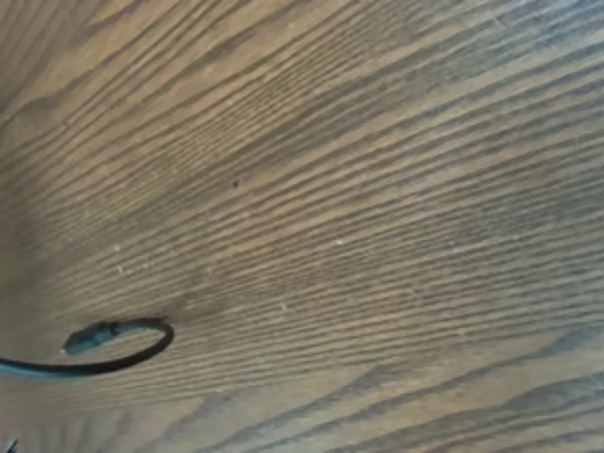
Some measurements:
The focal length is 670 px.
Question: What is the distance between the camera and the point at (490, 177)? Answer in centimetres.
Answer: Roughly 18.5 cm

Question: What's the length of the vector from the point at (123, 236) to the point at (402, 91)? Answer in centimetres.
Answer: Roughly 16.2 cm

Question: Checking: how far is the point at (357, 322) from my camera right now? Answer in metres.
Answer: Roughly 0.235 m

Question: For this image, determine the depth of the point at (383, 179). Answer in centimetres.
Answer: Roughly 20.8 cm

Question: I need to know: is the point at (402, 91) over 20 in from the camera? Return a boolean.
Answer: False

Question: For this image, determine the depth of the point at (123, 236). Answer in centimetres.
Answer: Roughly 30.5 cm

